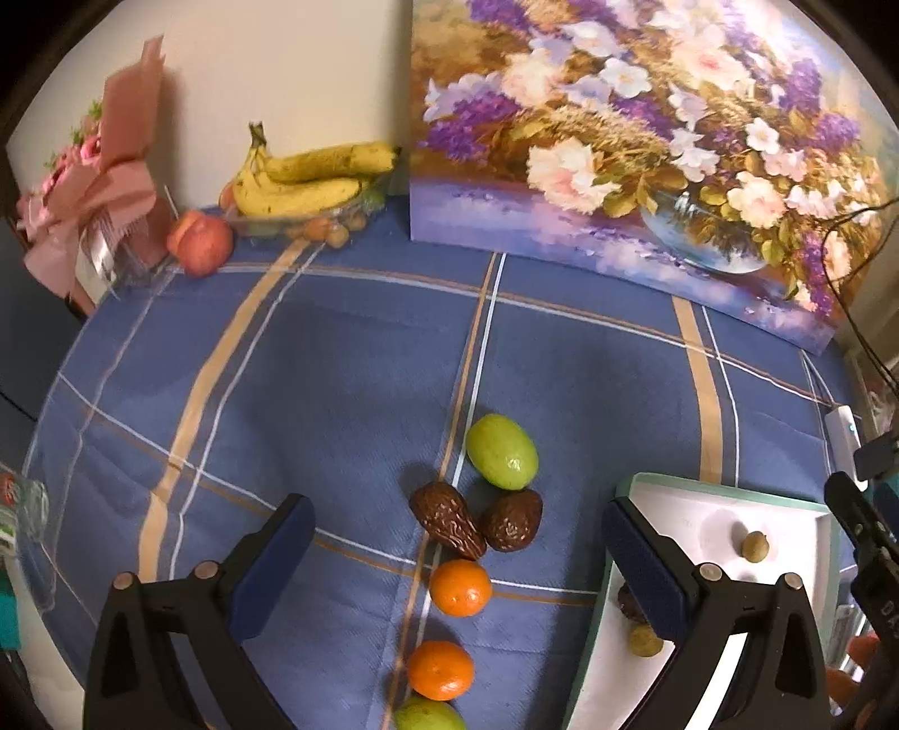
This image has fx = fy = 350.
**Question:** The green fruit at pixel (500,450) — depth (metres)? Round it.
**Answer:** about 0.20 m

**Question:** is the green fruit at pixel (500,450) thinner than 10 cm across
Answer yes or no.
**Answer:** yes

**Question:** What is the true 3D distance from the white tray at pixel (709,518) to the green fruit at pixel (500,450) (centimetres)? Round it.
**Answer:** about 18 cm

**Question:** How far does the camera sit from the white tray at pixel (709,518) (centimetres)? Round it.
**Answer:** about 20 cm

